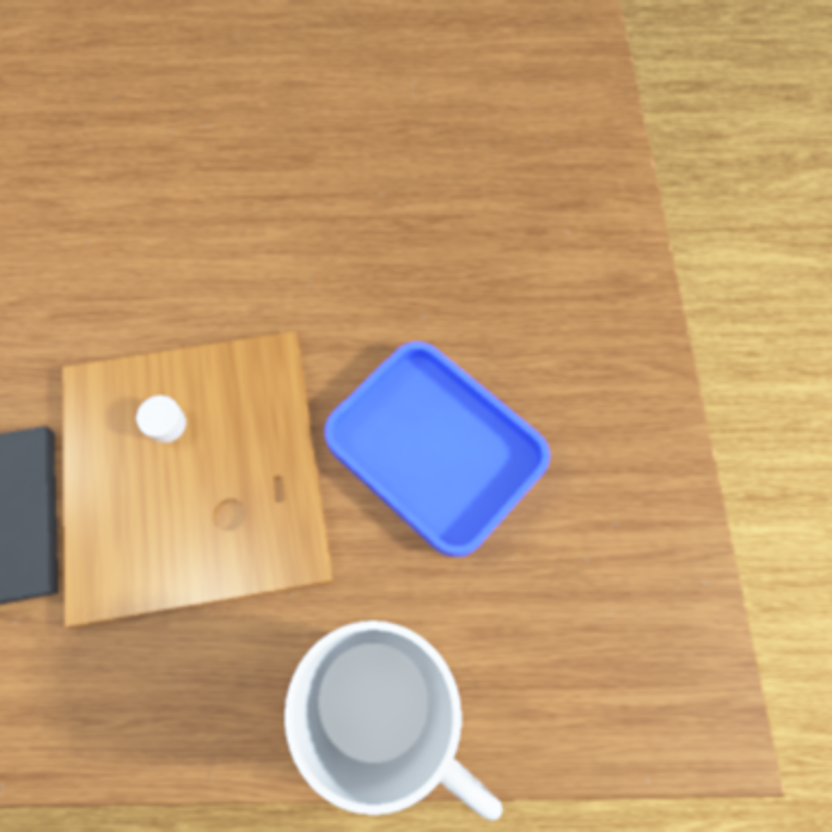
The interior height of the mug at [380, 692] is 9 cm.
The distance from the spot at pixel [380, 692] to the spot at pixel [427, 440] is 17 cm.
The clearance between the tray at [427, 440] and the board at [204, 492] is 1 cm.
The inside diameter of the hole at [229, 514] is 2 cm.
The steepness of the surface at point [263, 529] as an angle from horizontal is 0 deg.
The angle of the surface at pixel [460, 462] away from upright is 90 deg.
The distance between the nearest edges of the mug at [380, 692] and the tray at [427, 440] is 6 cm.
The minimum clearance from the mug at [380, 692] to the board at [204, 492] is 4 cm.
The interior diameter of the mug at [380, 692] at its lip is 8 cm.
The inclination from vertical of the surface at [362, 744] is 90 deg.
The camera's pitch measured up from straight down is 20 deg.
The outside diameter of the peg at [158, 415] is 3 cm.
